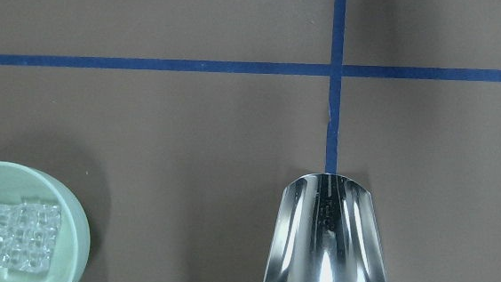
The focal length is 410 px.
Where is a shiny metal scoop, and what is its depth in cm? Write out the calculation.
Location: (325, 274)
Endpoints: (266, 266), (384, 266)
Size in the image = 384 - 266 = 118 px
Physical size ≈ 9.4 cm
Distance from the camera = focal length × physical size / size in the image = 410 × 9.4 / 118 = 32.7 cm
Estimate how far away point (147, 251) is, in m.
0.369
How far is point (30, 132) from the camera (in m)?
0.382
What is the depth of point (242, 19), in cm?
36.6
